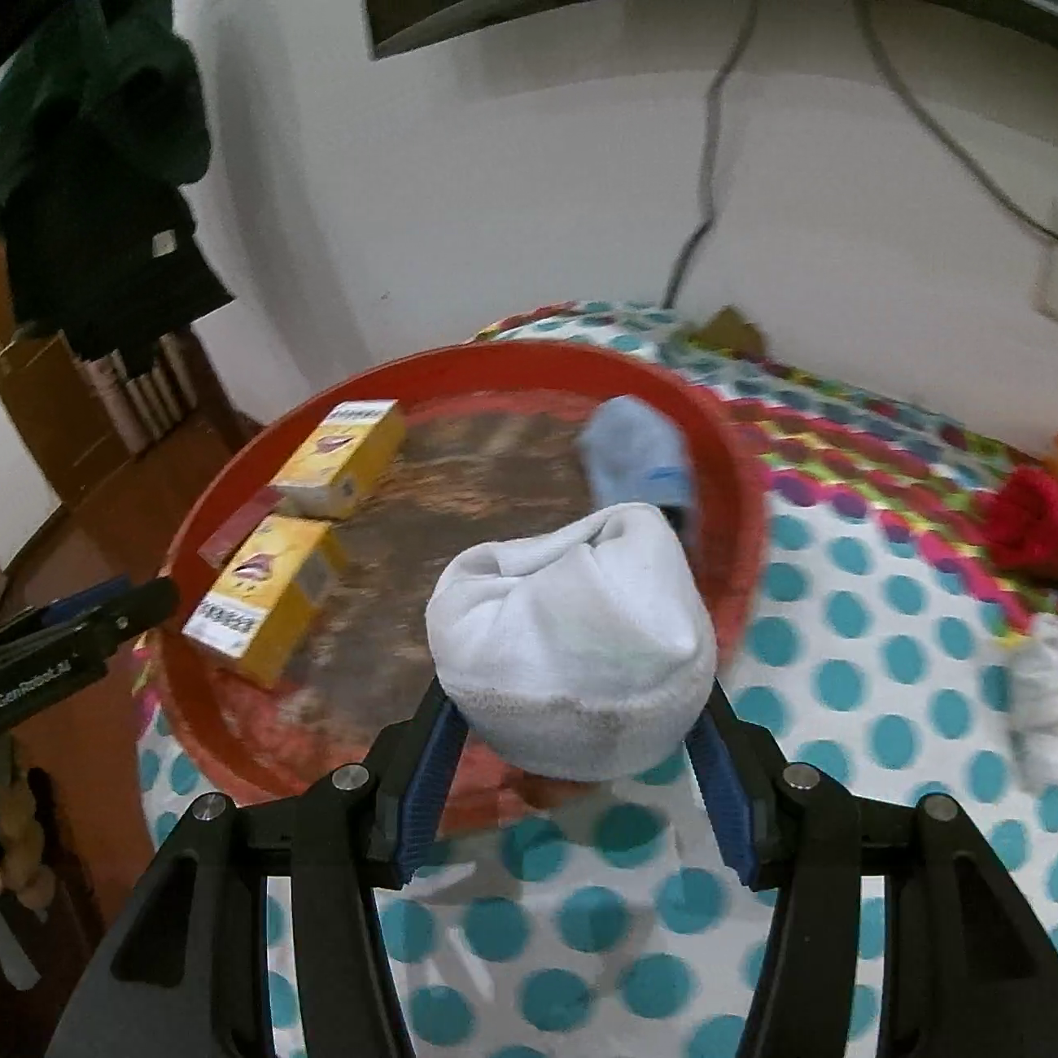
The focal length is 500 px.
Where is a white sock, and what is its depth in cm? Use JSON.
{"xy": [570, 636], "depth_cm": 8.9}
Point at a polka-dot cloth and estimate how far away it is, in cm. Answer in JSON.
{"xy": [859, 618], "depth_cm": 19.7}
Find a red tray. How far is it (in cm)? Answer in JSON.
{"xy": [200, 521], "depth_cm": 24.3}
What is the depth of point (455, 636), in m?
0.097
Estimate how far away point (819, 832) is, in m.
0.061
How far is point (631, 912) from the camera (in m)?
0.132
